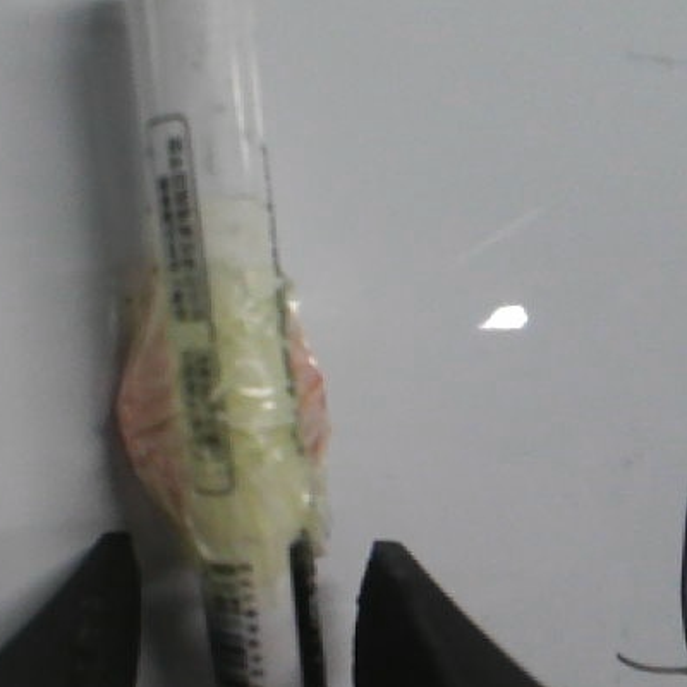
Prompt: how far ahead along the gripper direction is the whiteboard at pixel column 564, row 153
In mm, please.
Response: 45

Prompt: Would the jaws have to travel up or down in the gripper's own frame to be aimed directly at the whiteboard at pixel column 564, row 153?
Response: up

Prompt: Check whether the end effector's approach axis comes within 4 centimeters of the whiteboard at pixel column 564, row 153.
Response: no

